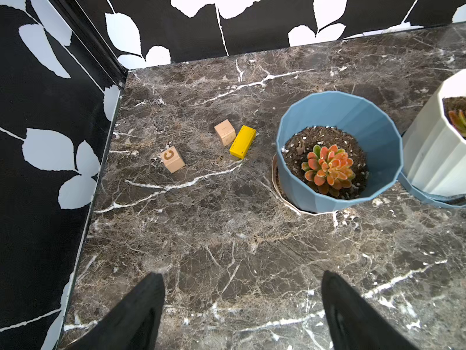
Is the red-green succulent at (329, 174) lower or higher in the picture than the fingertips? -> Higher.
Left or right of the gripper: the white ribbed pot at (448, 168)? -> Right.
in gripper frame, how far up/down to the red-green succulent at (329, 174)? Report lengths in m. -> 0.026 meters down.
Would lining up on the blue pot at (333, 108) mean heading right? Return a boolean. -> True
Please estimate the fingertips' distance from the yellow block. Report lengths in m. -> 0.296 meters.
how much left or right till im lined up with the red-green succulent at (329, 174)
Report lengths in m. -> 0.108 meters to the right.
